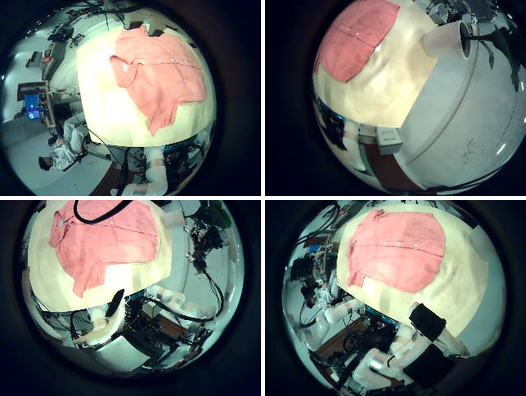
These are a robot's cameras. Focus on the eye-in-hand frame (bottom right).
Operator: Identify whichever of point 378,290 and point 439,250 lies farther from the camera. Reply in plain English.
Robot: Point 378,290, by depth.
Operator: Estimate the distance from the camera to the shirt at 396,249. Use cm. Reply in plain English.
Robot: Somewhere near 24.2 centimeters.
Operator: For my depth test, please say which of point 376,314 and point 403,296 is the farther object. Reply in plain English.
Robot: Point 376,314 is further.
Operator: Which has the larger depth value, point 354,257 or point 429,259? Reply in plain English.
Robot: point 354,257
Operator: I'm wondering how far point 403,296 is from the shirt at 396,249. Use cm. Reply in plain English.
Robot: It's about 23.3 centimeters.
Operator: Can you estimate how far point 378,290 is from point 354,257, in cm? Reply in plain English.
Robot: Best guess: 31.6 centimeters.
